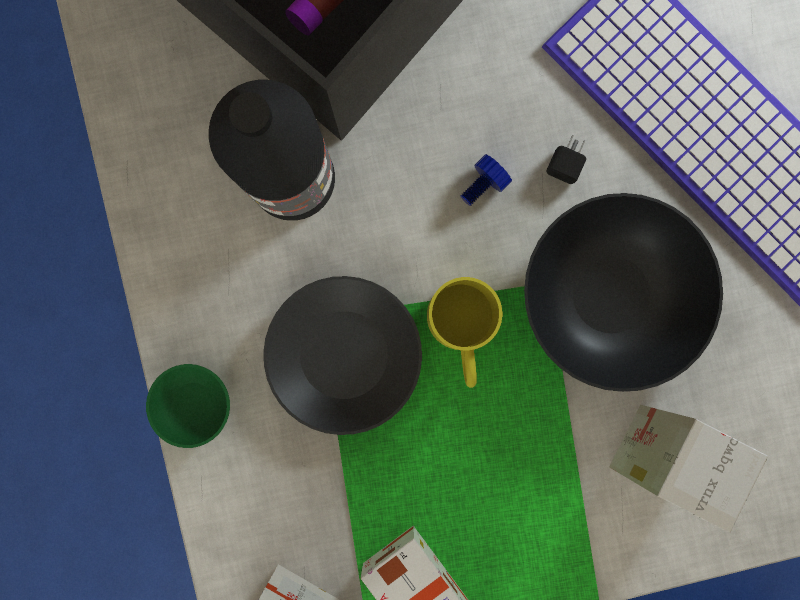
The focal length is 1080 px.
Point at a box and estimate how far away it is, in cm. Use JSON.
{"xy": [689, 464], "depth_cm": 88.1}
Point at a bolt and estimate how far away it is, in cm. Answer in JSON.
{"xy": [486, 179], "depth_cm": 107.5}
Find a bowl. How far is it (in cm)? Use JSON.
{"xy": [187, 406], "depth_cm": 108.6}
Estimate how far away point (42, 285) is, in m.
1.96
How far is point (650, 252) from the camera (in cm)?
108.3
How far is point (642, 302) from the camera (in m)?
1.09
